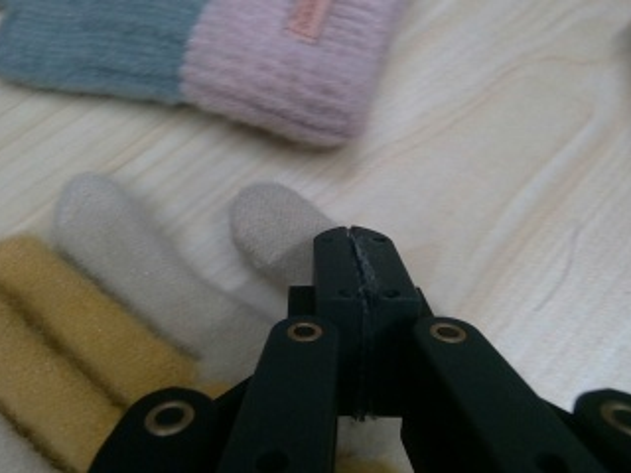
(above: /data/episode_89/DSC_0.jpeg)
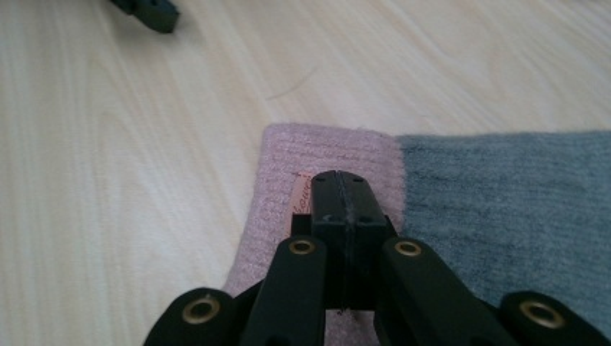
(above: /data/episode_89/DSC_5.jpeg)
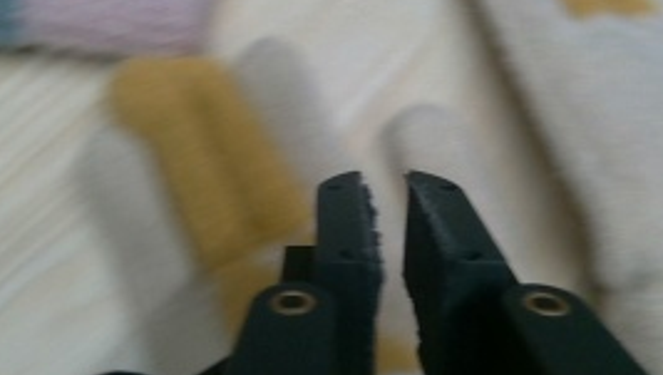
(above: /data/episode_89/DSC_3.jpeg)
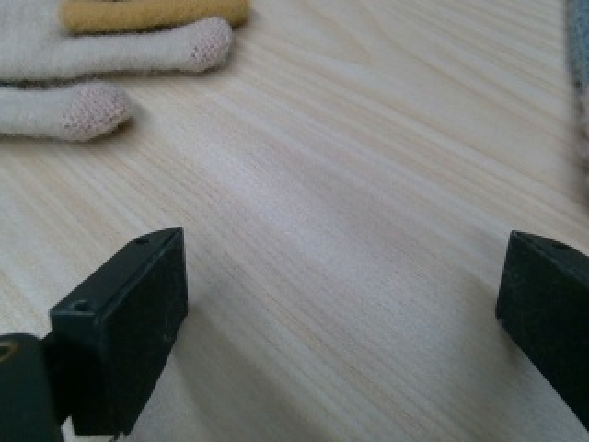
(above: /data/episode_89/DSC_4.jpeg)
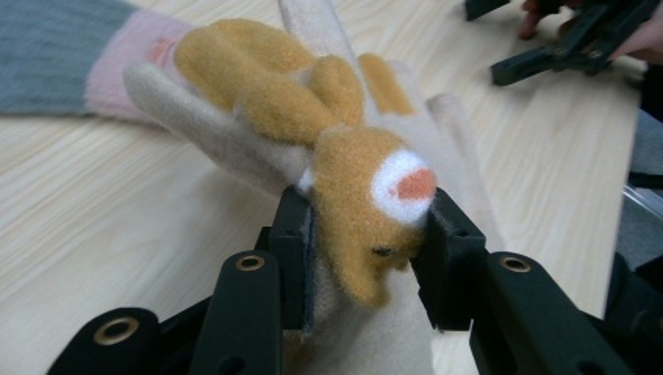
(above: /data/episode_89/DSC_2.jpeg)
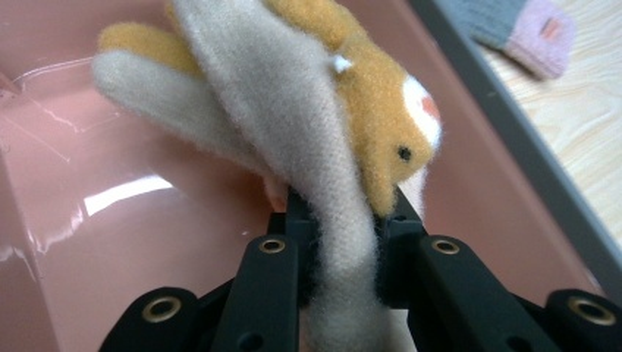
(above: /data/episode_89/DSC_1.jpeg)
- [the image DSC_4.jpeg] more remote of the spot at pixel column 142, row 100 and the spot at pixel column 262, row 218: The spot at pixel column 142, row 100
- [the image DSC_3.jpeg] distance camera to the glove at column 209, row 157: 5.8 inches
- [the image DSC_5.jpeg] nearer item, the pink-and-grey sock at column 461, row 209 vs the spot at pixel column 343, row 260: The spot at pixel column 343, row 260
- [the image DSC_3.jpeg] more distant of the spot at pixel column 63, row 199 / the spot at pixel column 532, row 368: The spot at pixel column 63, row 199
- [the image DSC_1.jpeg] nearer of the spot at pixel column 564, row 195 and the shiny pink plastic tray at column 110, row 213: The spot at pixel column 564, row 195
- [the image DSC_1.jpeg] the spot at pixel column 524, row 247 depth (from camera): 5.2 inches
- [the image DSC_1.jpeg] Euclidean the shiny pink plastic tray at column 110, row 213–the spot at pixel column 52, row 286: 1.5 inches
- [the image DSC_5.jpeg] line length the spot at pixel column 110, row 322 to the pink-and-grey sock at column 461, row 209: 5.6 inches
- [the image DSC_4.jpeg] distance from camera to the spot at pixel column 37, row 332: 4.0 inches
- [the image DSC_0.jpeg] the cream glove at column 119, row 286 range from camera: 3.6 inches
